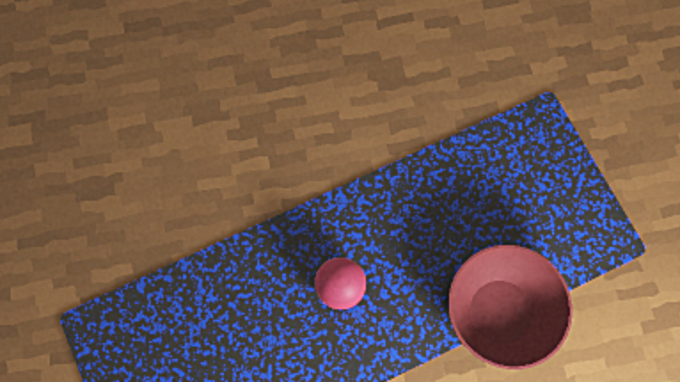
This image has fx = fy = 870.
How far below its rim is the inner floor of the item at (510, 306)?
4.7 cm
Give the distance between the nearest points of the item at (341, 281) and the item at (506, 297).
9.1 cm
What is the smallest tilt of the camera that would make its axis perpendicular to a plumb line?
75°
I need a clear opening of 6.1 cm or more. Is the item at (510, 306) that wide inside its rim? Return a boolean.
true
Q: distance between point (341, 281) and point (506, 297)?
19.4 cm
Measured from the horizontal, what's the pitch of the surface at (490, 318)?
0°
